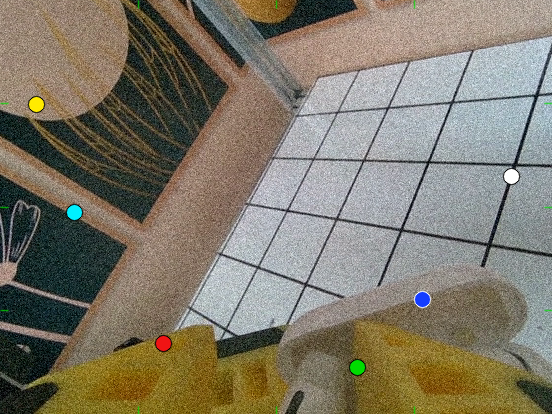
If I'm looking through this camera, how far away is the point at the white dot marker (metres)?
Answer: 0.417 metres.
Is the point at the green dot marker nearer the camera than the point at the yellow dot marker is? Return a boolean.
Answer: True
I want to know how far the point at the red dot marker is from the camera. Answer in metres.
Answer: 0.080 metres.
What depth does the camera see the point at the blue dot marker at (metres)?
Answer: 0.087 metres.
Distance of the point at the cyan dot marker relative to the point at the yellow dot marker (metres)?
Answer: 0.163 metres.
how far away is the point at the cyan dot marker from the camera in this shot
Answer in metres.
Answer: 0.580 metres.
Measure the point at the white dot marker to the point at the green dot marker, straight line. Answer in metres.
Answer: 0.411 metres.
